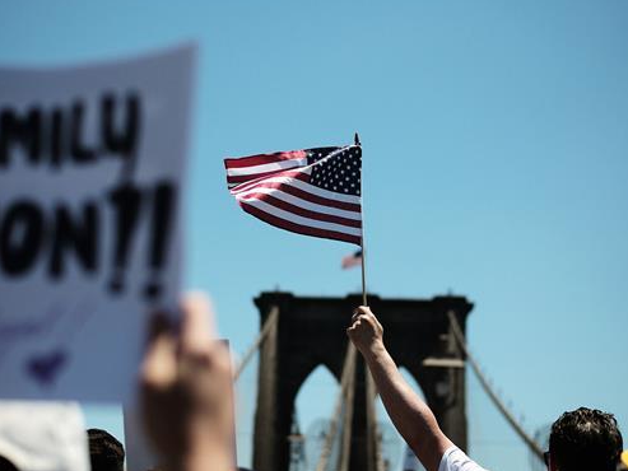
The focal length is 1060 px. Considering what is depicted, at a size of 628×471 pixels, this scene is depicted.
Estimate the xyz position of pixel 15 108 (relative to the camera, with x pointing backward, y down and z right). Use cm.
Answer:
(-145, -17, -41)

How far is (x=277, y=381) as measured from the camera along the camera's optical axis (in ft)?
155

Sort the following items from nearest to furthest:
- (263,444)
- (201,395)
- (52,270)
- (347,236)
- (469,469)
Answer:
(201,395) → (52,270) → (469,469) → (347,236) → (263,444)

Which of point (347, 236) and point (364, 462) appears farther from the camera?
point (364, 462)

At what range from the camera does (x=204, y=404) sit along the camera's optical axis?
3.69 ft

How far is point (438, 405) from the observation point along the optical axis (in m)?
45.8

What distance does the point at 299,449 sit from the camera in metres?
50.1

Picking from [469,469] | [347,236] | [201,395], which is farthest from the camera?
[347,236]

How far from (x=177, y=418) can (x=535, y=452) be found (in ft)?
96.0

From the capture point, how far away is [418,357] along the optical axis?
1819 inches

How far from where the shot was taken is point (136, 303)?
1.34 m

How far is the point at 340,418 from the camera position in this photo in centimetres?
4516

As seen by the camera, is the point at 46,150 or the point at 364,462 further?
the point at 364,462

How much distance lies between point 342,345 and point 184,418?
47.6m

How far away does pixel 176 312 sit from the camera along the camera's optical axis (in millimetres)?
1302

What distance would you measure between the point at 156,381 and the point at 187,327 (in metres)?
0.07

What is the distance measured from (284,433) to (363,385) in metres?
4.29

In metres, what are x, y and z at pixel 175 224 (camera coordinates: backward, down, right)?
(-1.37, -0.01, -0.18)

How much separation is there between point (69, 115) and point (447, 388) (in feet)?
144

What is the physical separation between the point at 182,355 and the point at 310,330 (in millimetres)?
47413

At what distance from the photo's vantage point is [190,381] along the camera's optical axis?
1.14m

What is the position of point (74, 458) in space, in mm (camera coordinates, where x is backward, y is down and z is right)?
(-1386, 297, -318)

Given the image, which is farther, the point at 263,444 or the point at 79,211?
the point at 263,444
